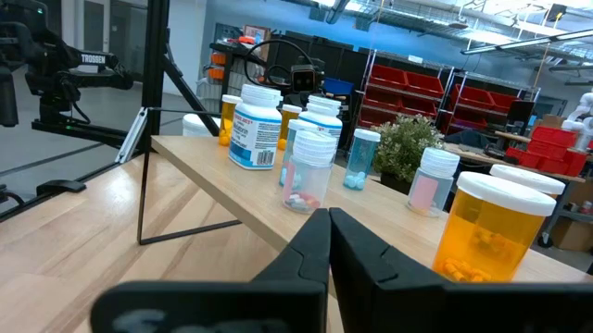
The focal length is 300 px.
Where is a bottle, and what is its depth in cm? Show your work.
Position in the image: (258, 118)
Endpoints: (249, 169), (262, 87)
Apparent size = sqrt((262 - 249)^2 + (169 - 87)^2) = 83 px
Actual size ≈ 8.2 cm
Distance from the camera = focal length * actual size / apparent size = 300 * 8.2 / 83 = 29.6 cm
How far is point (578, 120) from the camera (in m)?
2.632
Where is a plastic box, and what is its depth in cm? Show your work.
Position in the image: (422, 84)
Endpoints: (408, 81), (442, 88)
Apparent size = sqrt((442 - 408)^2 + (88 - 81)^2) = 35 px
Actual size ≈ 48.9 cm
Distance from the camera = focal length * actual size / apparent size = 300 * 48.9 / 35 = 419.1 cm
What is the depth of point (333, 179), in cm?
33.0
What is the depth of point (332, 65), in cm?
421.6
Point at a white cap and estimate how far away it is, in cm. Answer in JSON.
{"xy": [505, 193], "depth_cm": 13.6}
